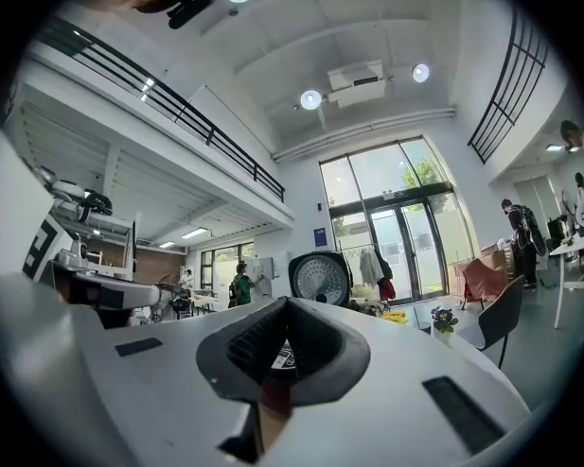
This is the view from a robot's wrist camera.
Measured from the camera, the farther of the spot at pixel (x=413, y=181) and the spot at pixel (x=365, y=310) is the spot at pixel (x=413, y=181).
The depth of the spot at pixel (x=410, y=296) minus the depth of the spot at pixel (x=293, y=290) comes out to 2.0 m.
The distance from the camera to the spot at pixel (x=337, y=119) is 3.8 m.
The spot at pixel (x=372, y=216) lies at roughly 3.3 m from the camera.
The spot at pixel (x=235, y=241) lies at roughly 4.9 m from the camera.
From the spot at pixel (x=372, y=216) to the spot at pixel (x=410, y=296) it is 2.1 m.
